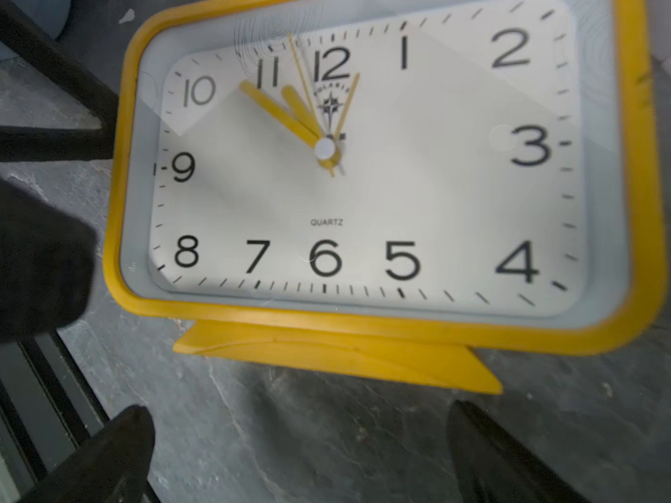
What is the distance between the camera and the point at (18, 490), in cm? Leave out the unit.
13.9

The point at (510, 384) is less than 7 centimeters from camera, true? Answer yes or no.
no

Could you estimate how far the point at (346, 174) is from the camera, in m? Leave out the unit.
0.101

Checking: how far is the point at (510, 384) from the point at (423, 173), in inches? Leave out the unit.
2.8

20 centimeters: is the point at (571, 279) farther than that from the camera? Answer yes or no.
no

